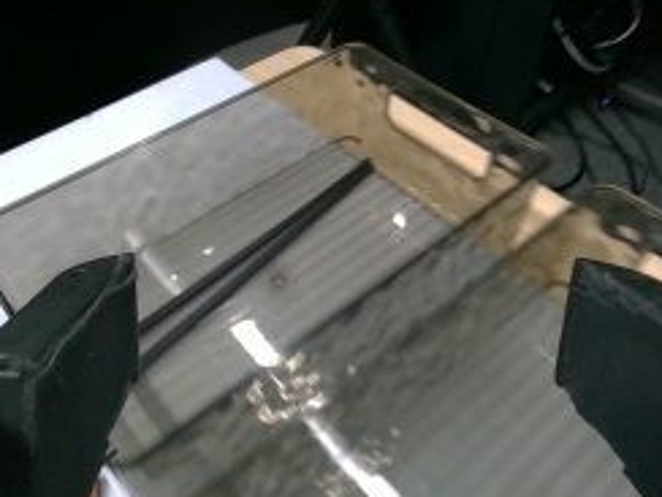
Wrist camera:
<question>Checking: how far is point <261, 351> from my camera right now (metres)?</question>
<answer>0.318 metres</answer>
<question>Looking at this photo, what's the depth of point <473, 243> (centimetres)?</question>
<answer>30.1 centimetres</answer>
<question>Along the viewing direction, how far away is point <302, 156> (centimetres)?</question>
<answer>42.1 centimetres</answer>
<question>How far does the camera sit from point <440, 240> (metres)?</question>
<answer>0.274 metres</answer>
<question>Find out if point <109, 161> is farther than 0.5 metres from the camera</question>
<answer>no</answer>
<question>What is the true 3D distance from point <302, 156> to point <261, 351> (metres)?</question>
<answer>0.161 metres</answer>
